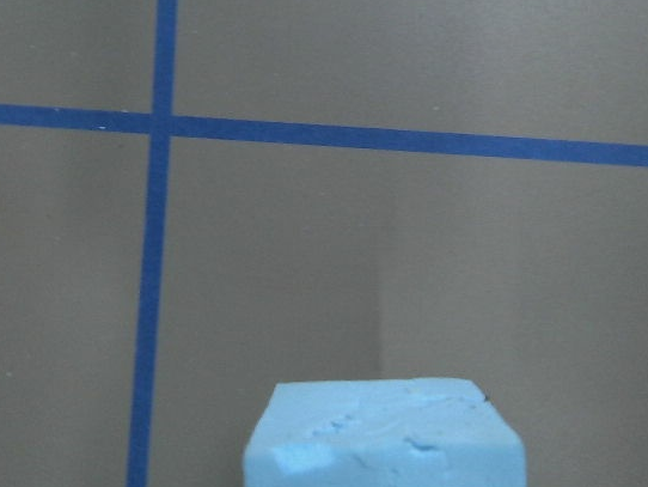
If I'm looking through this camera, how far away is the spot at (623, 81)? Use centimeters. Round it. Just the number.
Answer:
25
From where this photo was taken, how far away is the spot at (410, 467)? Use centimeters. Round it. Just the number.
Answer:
16
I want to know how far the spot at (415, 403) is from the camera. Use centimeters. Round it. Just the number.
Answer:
18
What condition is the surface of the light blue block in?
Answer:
Nicked and cracked
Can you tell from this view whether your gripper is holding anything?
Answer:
Not for certain, because a light blue block is at the bottom edge of the view but no gripper fingers can be clearly seen on it.
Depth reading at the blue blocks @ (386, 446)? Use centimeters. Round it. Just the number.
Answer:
16
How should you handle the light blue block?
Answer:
Use a gentle, even grip on its sides so that you don't damage it.
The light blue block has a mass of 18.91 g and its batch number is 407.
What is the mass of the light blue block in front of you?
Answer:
The light blue block has a mass of 18.91 g.
